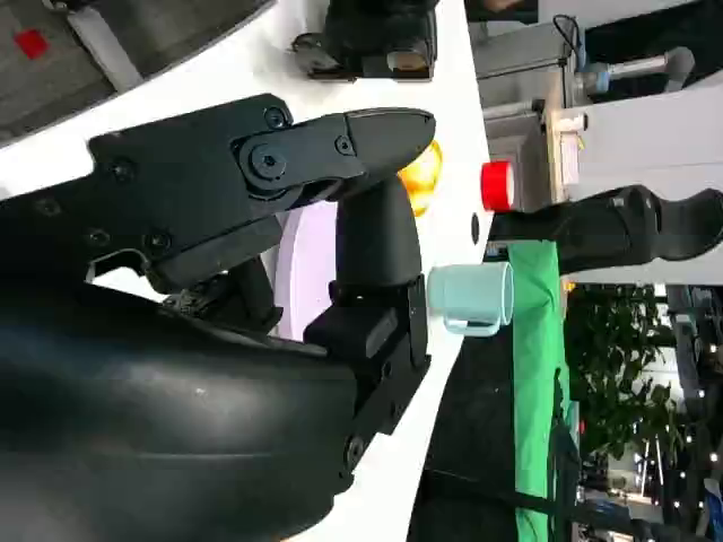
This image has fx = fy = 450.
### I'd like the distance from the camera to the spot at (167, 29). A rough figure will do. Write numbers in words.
forty-one inches

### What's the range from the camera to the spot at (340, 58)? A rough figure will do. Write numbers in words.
eleven inches

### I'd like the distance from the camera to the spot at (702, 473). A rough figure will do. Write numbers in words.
one hundred eighty inches

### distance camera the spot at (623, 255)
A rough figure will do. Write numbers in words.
fifty-two inches

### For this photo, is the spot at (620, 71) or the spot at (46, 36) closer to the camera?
the spot at (46, 36)

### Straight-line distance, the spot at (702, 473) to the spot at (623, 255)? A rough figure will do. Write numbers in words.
one hundred eighty-eight inches

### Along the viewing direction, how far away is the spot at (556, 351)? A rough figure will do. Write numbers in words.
forty-three inches

